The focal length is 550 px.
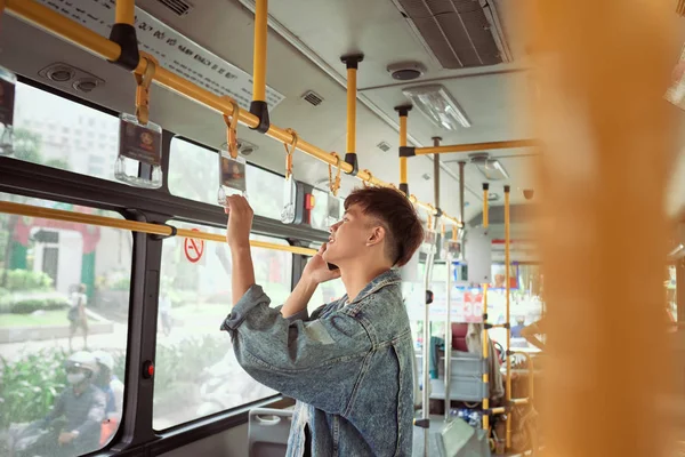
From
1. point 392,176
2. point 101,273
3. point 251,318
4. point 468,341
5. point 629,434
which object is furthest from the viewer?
point 468,341

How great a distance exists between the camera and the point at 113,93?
2445 mm

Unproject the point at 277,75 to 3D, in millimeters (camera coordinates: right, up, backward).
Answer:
(-338, 798, -2873)

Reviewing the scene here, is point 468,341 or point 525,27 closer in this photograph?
point 525,27

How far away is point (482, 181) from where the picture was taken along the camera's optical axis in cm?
610

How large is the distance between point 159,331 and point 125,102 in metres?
1.24

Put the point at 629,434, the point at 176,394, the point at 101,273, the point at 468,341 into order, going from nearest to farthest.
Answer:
the point at 629,434 < the point at 101,273 < the point at 176,394 < the point at 468,341

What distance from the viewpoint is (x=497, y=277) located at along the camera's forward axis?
309 inches

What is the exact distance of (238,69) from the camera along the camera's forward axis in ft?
8.45

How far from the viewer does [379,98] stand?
3.48 metres

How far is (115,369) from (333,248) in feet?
5.76

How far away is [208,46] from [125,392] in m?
1.75

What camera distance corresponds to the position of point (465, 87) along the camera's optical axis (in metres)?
3.33

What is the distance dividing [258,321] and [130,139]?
0.66 m

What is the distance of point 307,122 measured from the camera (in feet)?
11.3

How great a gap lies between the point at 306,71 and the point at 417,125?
135 cm

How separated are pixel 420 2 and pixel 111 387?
231 cm

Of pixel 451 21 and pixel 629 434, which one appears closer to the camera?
pixel 629 434

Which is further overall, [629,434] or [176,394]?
[176,394]

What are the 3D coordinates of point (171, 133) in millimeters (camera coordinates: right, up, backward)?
(-932, 520, -2996)

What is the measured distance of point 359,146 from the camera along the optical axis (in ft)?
13.6

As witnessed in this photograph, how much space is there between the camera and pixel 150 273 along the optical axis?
283 cm

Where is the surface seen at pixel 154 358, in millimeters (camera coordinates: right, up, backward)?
(-988, -681, -2887)
